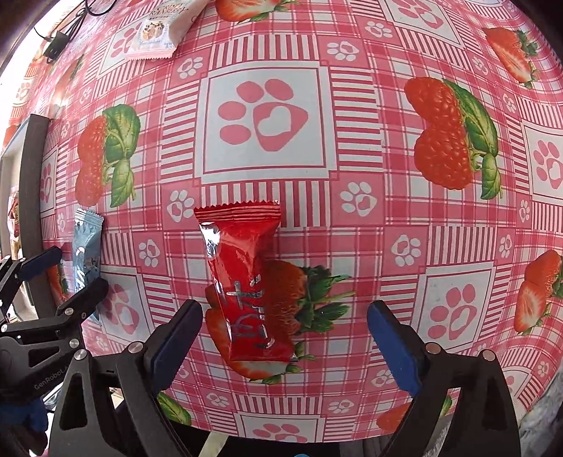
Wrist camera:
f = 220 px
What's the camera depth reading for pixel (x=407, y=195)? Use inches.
About 4.3 inches.

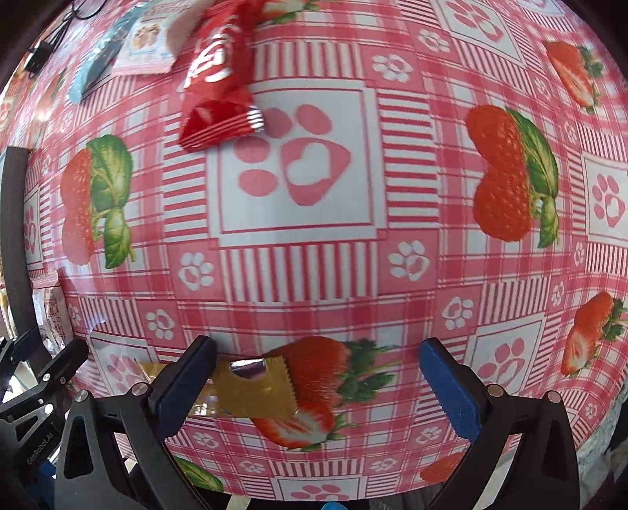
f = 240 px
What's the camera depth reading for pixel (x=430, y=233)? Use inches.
About 4.2 inches.

